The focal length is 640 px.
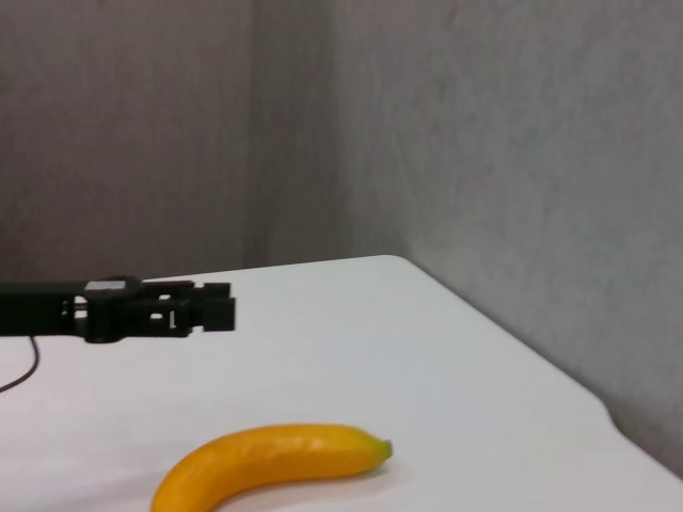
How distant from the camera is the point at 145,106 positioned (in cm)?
147.1

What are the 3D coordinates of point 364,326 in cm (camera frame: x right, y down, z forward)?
(1.8, 7.8, 72.7)

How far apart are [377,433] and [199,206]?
1.153 metres

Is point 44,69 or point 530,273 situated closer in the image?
point 530,273

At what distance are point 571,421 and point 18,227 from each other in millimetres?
1301

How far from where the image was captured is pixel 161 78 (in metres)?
1.464

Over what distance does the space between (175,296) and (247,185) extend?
1.285 meters

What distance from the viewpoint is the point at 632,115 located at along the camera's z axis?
0.606m

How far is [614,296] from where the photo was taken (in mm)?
631

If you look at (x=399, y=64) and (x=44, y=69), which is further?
(x=44, y=69)

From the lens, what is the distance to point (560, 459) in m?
0.544

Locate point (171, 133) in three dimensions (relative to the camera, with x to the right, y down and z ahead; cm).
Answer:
(-41.3, -28.8, 151.2)

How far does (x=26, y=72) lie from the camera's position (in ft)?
4.459

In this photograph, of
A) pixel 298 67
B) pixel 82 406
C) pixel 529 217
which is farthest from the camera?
pixel 298 67

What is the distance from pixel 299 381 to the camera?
2.010ft

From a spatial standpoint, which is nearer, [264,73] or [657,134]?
[657,134]

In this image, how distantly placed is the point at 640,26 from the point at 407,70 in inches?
15.49

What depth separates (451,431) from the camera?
1.843ft

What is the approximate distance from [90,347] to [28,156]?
3.121 ft

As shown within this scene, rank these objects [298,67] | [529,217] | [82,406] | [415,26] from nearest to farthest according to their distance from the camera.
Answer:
1. [82,406]
2. [529,217]
3. [415,26]
4. [298,67]

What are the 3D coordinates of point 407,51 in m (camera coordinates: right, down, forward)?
(0.084, -0.297, 0.937)

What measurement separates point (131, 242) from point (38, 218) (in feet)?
0.676

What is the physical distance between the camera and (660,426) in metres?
0.594
